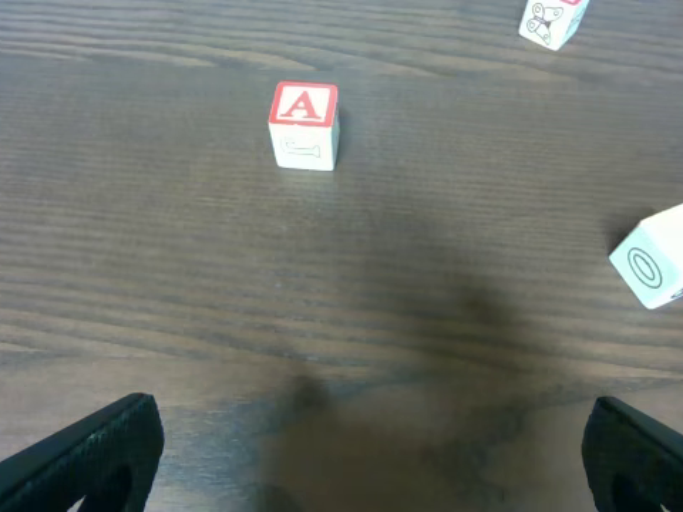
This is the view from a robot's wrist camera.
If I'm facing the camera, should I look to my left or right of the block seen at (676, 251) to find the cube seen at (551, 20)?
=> right
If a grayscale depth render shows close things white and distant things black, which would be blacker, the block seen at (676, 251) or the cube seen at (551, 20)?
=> the cube
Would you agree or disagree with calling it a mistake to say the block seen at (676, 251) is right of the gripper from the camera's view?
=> disagree
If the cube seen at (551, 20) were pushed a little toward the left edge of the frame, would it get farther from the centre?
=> no
